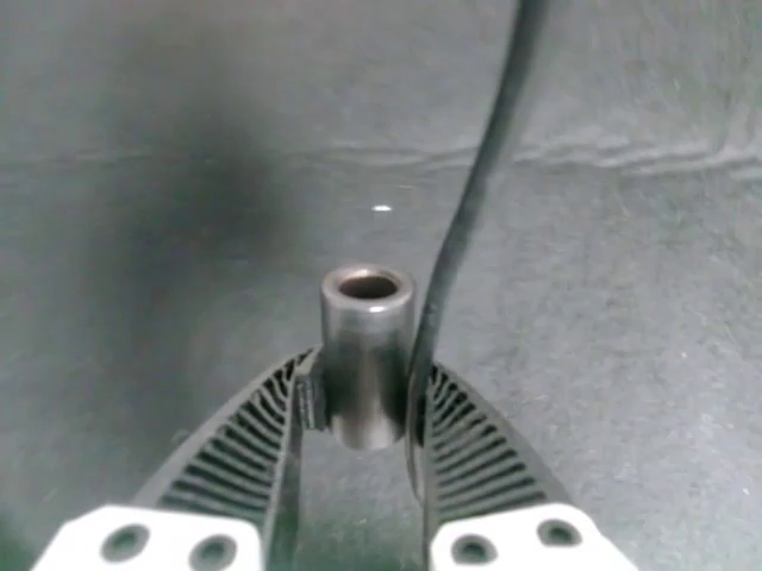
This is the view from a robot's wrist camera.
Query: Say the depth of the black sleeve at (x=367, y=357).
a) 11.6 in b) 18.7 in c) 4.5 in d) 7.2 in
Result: c
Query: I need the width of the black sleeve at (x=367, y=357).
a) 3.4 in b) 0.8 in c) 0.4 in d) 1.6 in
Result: b
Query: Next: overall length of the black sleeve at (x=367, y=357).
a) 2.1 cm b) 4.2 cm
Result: b
